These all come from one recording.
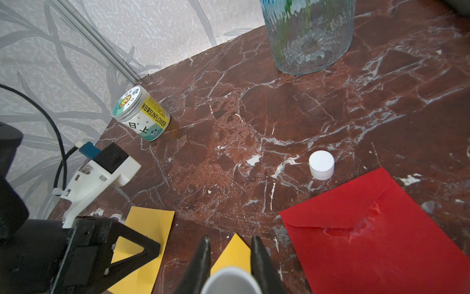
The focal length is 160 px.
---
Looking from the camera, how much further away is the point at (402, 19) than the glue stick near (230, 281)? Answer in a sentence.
The point at (402, 19) is farther from the camera than the glue stick near (230, 281) by 0.179m.
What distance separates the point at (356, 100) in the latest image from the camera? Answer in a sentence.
In camera coordinates, the point at (356, 100) in the latest image has a depth of 0.214m.
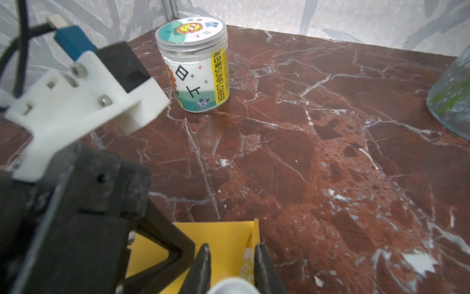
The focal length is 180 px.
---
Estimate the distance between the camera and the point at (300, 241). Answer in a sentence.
In this image, the depth of the point at (300, 241) is roughly 0.145m.
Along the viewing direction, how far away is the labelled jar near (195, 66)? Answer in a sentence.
Measured from the camera, the labelled jar near (195, 66) is 0.204m away.
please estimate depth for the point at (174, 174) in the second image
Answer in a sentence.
The camera is separated from the point at (174, 174) in the second image by 0.188m.
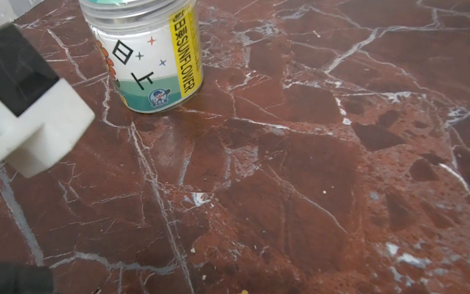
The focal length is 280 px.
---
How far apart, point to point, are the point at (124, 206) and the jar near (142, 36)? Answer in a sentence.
The 3D distance between the point at (124, 206) and the jar near (142, 36) comes to 0.107m.
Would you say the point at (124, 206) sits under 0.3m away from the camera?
yes
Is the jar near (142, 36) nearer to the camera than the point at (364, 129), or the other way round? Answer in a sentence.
When the point at (364, 129) and the jar near (142, 36) are compared by distance to the camera, the closer is the jar near (142, 36).
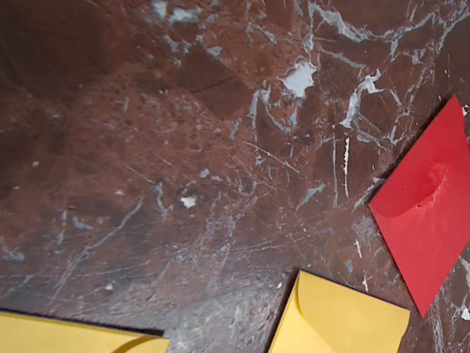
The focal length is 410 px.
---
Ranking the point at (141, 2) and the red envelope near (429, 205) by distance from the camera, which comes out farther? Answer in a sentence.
Of the two, the point at (141, 2) and the red envelope near (429, 205), the farther is the red envelope near (429, 205).
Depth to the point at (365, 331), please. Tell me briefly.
The depth of the point at (365, 331) is 0.245m.
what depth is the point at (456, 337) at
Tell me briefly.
From the lens, the point at (456, 337) is about 0.307m away.
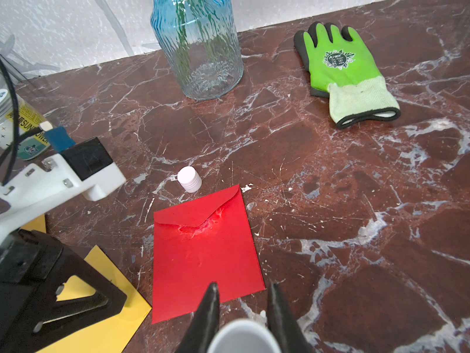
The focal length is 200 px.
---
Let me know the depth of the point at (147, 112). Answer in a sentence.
The camera sees the point at (147, 112) at a depth of 0.373m.
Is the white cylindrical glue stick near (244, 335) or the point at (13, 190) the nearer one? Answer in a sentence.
When the white cylindrical glue stick near (244, 335) and the point at (13, 190) are compared by distance to the camera, the closer is the white cylindrical glue stick near (244, 335).
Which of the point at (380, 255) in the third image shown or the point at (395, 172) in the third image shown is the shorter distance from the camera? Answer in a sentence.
The nearer to the camera, of the point at (380, 255) in the third image shown and the point at (395, 172) in the third image shown, is the point at (380, 255) in the third image shown.
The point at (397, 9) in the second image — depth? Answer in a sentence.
The camera sees the point at (397, 9) in the second image at a depth of 0.341m.
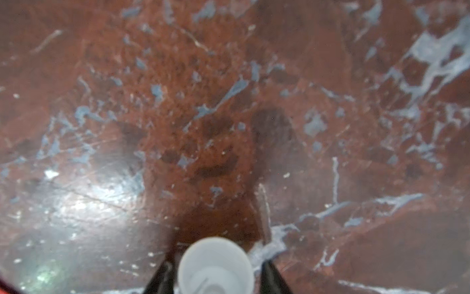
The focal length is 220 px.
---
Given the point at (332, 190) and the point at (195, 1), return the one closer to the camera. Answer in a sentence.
The nearer to the camera, of the point at (332, 190) and the point at (195, 1), is the point at (195, 1).
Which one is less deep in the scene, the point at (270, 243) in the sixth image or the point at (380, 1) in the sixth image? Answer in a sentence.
Looking at the point at (270, 243) in the sixth image and the point at (380, 1) in the sixth image, what sits nearer the lens is the point at (380, 1) in the sixth image.
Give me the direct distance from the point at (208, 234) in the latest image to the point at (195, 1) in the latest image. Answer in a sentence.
Measured point to point, the point at (208, 234) in the latest image and the point at (195, 1) in the latest image are 0.078m apart.
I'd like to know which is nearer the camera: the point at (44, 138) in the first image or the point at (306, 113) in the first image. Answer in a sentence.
Looking at the point at (44, 138) in the first image and the point at (306, 113) in the first image, the camera sits closer to the point at (306, 113) in the first image.
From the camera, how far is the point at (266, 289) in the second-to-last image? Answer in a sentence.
The point at (266, 289) in the second-to-last image lies at roughly 0.180m from the camera.
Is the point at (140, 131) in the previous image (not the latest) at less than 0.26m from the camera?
no
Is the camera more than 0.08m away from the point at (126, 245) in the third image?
yes
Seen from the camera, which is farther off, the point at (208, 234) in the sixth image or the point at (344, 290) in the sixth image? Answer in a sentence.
Of the point at (208, 234) in the sixth image and the point at (344, 290) in the sixth image, the one sitting further away is the point at (344, 290) in the sixth image.
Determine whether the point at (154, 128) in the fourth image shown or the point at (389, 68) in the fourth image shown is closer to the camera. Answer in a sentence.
For the point at (154, 128) in the fourth image shown versus the point at (389, 68) in the fourth image shown, closer to the camera is the point at (154, 128) in the fourth image shown.
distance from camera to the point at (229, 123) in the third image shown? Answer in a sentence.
The point at (229, 123) in the third image shown is at a depth of 0.222m.
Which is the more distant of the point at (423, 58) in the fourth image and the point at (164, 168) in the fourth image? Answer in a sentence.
Of the pair the point at (423, 58) in the fourth image and the point at (164, 168) in the fourth image, the one farther out is the point at (423, 58) in the fourth image.
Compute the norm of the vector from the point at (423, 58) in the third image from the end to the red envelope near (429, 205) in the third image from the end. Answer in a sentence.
The distance from the point at (423, 58) in the third image from the end to the red envelope near (429, 205) in the third image from the end is 0.095m.
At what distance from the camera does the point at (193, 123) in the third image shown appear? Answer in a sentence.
The distance from the camera to the point at (193, 123) in the third image shown is 0.222m.
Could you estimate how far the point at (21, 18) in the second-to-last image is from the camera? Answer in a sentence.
The point at (21, 18) in the second-to-last image has a depth from the camera of 0.518m.
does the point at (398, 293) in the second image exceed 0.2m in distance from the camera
no
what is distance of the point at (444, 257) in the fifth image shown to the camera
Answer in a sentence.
Seen from the camera, the point at (444, 257) in the fifth image shown lies at a depth of 0.161m.
